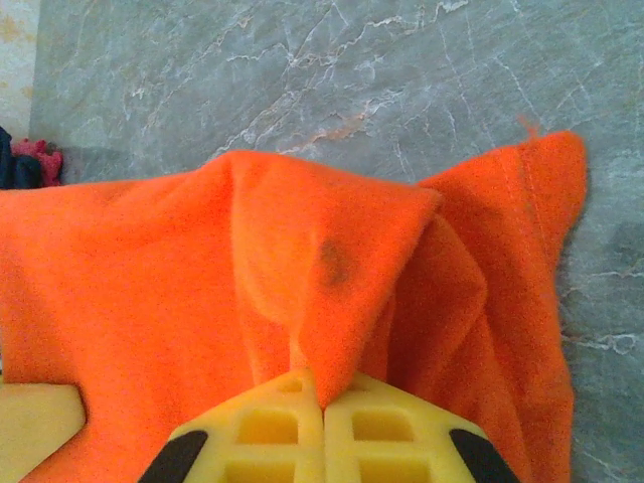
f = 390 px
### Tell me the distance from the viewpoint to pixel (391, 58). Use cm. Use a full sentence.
The camera is separated from pixel (391, 58) by 17 cm.

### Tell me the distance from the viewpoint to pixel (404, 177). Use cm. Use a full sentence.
The z-distance from the camera to pixel (404, 177) is 16 cm.

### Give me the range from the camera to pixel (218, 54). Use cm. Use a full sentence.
Pixel (218, 54) sits 25 cm from the camera.

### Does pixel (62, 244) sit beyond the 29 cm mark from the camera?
No

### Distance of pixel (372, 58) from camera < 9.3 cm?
No

